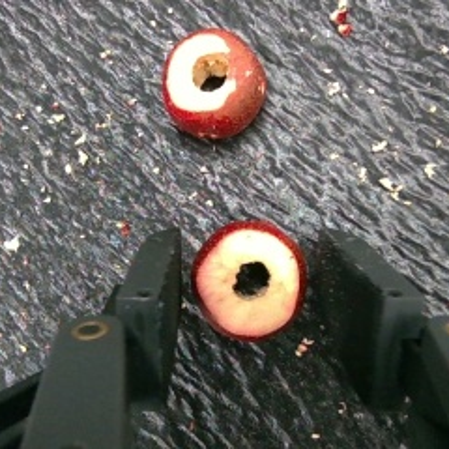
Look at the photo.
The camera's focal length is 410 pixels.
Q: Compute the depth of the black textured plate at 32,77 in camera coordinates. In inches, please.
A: 5.1
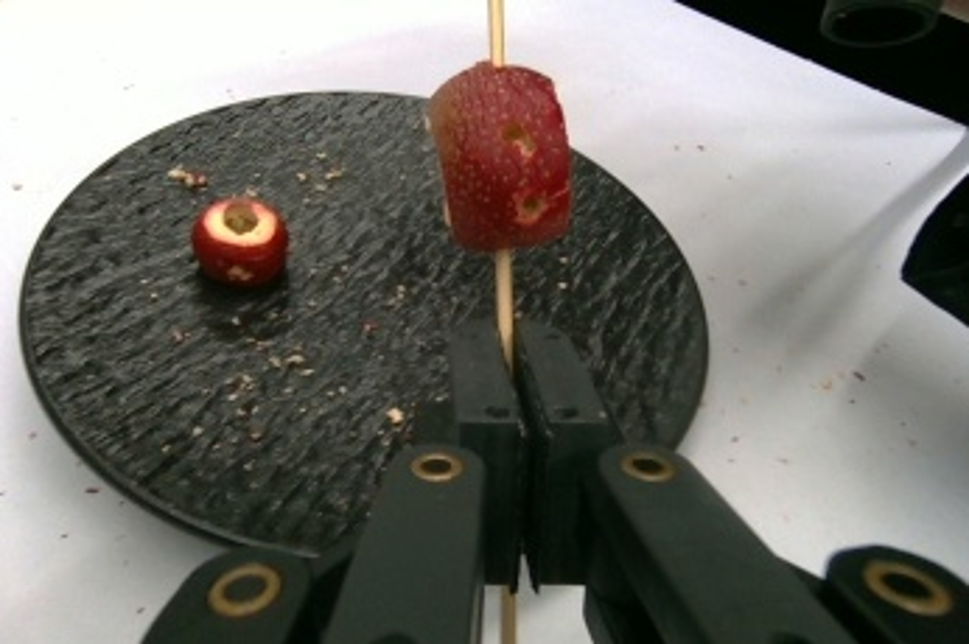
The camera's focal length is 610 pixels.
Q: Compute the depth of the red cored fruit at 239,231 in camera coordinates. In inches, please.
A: 7.7
